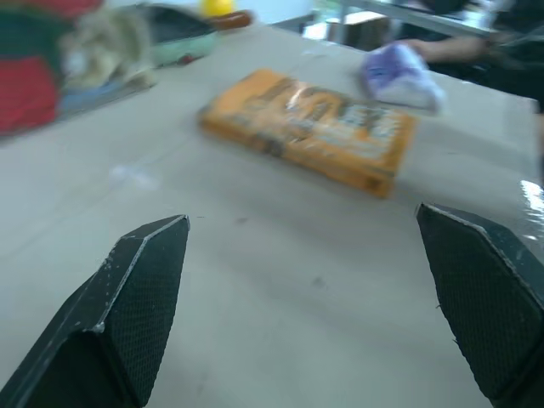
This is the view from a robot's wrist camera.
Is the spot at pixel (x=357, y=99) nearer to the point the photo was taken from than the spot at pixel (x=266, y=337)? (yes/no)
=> No.
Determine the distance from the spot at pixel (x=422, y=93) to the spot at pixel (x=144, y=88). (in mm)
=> 389 mm.
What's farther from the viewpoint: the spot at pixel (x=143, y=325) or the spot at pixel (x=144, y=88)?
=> The spot at pixel (x=144, y=88).
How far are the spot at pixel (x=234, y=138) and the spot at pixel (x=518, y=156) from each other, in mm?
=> 358 mm.
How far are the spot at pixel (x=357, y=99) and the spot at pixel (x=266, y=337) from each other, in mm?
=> 324 mm.
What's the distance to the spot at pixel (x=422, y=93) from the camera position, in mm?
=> 492 mm.
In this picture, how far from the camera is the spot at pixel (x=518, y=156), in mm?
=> 420 mm.
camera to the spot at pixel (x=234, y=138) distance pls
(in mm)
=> 358 mm.
